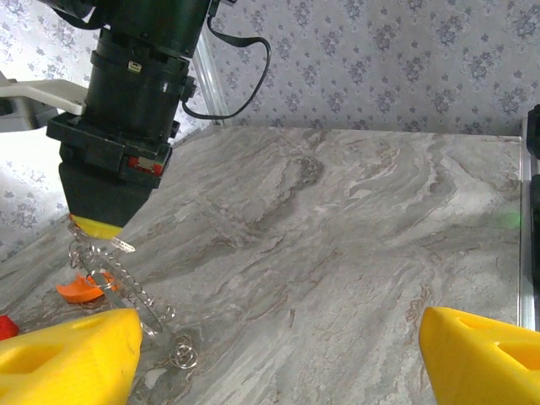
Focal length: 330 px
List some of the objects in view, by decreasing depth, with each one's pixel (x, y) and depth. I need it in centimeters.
orange plastic object: [79, 291]; 42.2 cm
red object: [157, 170]; 20.6 cm

